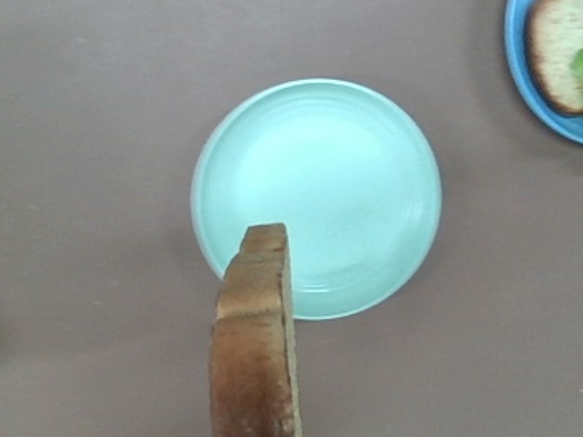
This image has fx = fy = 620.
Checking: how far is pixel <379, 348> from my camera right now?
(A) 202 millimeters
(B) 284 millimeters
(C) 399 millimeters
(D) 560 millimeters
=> D
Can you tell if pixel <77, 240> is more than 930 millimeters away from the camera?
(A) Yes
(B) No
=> B
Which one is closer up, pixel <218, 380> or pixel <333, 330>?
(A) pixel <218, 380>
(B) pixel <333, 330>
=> A
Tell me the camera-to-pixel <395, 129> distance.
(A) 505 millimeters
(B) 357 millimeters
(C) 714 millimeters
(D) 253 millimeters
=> A
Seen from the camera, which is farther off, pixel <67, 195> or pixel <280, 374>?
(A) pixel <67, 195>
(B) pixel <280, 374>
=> A
